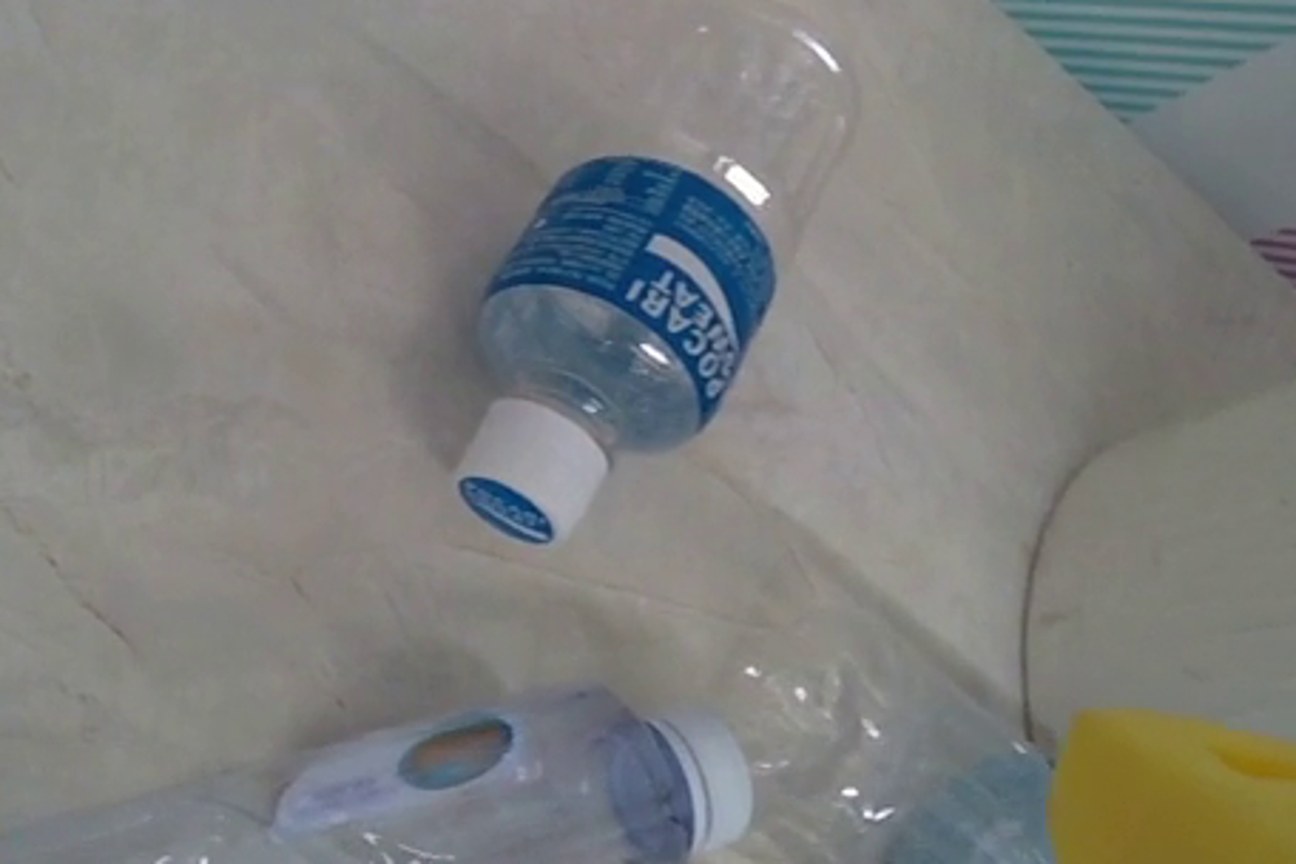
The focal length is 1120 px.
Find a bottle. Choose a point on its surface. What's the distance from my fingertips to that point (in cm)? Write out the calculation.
Where the fingertips would meet: pixel (493, 769), depth ≈ 9.3 cm
Bottle: pixel (629, 299), depth ≈ 24.8 cm
Ahead = object depth - fingertip depth = 24.8 - 9.3 = 15.5 cm
Right of the fingertips ≈ 3.1 cm
Down from the fingertips ≈ -4.6 cm
Total distance = √(ahead² + right² + down²) = √(15.5² + 3.1² + (-4.6)²) = 16.5 cm
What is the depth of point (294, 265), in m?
0.282
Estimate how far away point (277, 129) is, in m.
0.292
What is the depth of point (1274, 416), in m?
0.317
